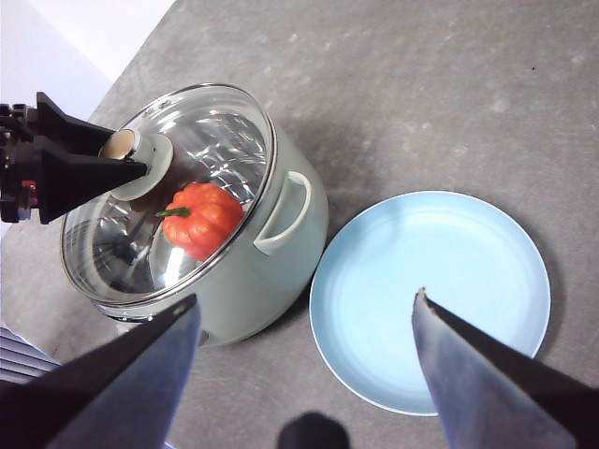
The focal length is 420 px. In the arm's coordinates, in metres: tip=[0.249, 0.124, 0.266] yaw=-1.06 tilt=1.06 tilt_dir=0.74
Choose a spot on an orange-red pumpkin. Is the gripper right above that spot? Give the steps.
Orange-red pumpkin: pixel (201, 218)
Where the gripper would land: (433, 444)
Error right in the image ~ -0.172 m
Error up in the image ~ 0.190 m
Image right, in the arm's axes = (cos(yaw), sin(yaw)) = (cos(-1.06), sin(-1.06)) = (0.489, -0.872)
Image up, in the arm's axes = (-sin(yaw), cos(yaw)) = (0.872, 0.489)
Move = error right * image right + error up * image up = -0.172 * (0.489, -0.872) + 0.190 * (0.872, 0.489) = (0.082, 0.243) m
Target = tip + move = (0.249, 0.124) + (0.082, 0.243) = (0.331, 0.367) m
Length of the move = sqrt(0.082**2 + 0.243**2) = 0.256 m
Lined up (within 0.02 m)? 0.256 >= 0.02, so no
